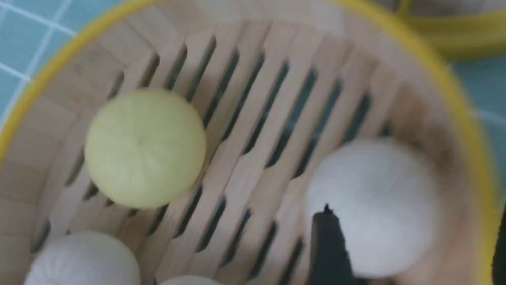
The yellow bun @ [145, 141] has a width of 5.4 centimeters.
